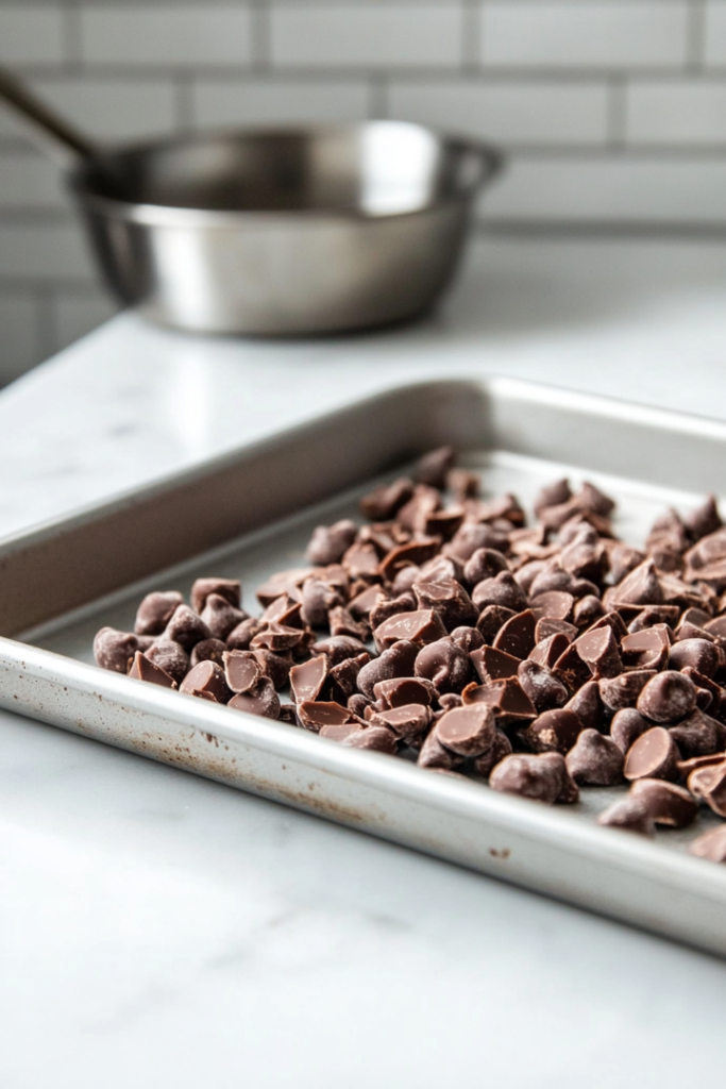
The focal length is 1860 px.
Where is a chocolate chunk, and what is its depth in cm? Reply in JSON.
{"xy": [535, 777], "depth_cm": 41.5}
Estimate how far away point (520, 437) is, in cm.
59.9
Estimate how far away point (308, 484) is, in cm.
57.0
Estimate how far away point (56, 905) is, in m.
0.399
